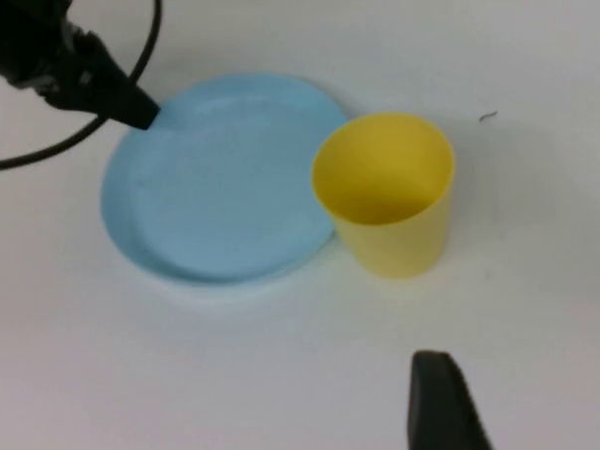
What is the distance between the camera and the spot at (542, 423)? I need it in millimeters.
318

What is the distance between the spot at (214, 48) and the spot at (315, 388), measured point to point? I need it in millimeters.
321

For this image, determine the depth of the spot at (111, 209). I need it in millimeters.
450

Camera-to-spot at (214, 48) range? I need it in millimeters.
534

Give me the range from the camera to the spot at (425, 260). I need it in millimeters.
367

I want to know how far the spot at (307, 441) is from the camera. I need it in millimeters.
345

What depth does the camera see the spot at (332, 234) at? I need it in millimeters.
409

